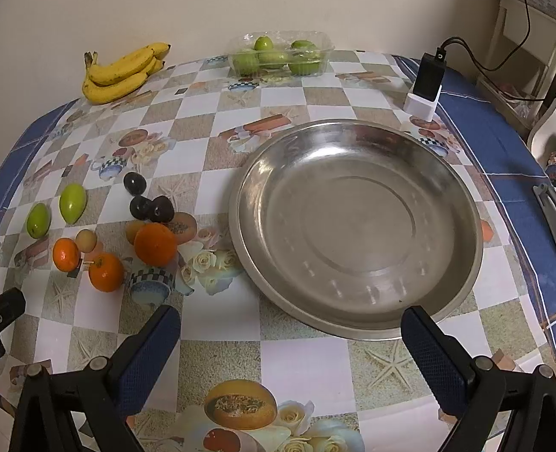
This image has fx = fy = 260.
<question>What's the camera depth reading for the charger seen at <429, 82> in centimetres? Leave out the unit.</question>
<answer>29</answer>
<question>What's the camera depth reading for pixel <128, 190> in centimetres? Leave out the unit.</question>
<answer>27</answer>
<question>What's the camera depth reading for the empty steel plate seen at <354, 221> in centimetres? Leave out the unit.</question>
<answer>24</answer>
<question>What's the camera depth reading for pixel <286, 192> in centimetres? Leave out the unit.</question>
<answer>26</answer>
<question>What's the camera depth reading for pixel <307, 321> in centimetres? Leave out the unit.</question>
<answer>16</answer>
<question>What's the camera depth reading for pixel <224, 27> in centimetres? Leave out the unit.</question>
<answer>44</answer>
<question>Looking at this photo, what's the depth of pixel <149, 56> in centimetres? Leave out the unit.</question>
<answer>42</answer>
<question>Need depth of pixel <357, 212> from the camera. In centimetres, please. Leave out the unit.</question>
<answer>25</answer>
